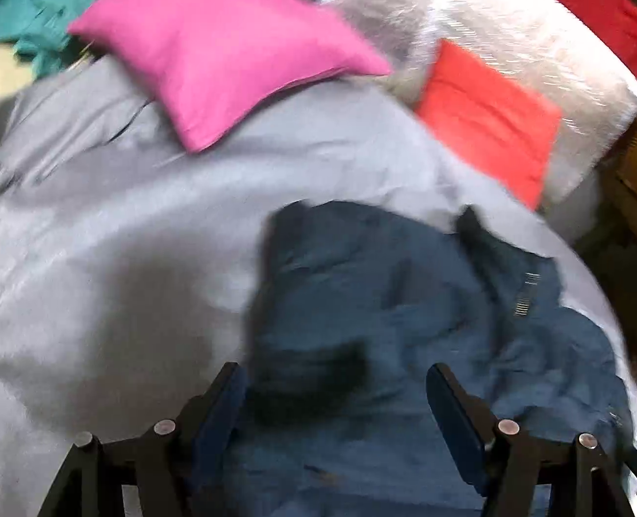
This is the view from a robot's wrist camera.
From the lens, the navy quilted jacket @ (382, 325) is about 0.162 metres away.
The pink pillow @ (224, 50) sits 0.235 metres from the camera.
The grey bedsheet @ (87, 246) and the navy quilted jacket @ (382, 325) sit about 0.222 metres from each other.
Seen from the camera, pixel (216, 439) lies at a depth of 0.075 metres.
The z-distance from the camera to the red cushion @ (490, 114) is 0.584 metres.
The camera sees the grey bedsheet @ (87, 246) at a depth of 0.183 metres.
Pixel (306, 63) is at a depth of 0.304 metres.
The depth of pixel (117, 412) is 0.122 metres.
